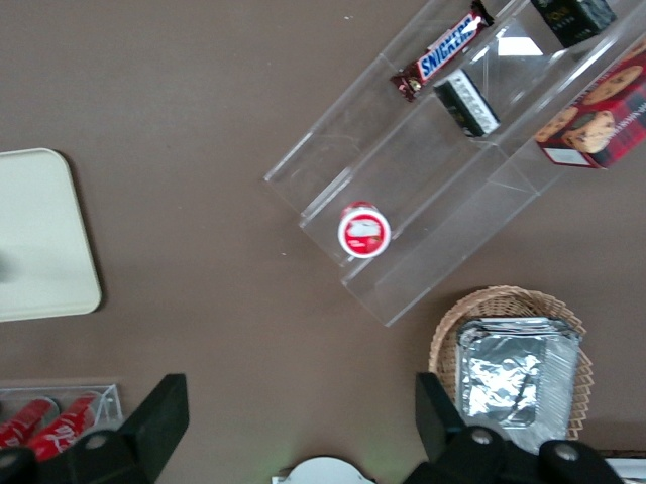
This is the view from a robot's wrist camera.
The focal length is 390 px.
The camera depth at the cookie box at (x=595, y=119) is 33.6 centimetres.
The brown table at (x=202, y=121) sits 56.5 centimetres from the camera.
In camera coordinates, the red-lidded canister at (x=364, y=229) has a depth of 41.7 centimetres.
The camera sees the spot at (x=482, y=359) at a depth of 56.9 centimetres.
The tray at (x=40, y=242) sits 61.2 centimetres from the camera.
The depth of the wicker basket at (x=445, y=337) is 58.2 centimetres.
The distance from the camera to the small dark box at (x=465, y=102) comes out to 41.4 centimetres.
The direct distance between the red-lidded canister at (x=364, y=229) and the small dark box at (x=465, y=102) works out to 17.4 centimetres.
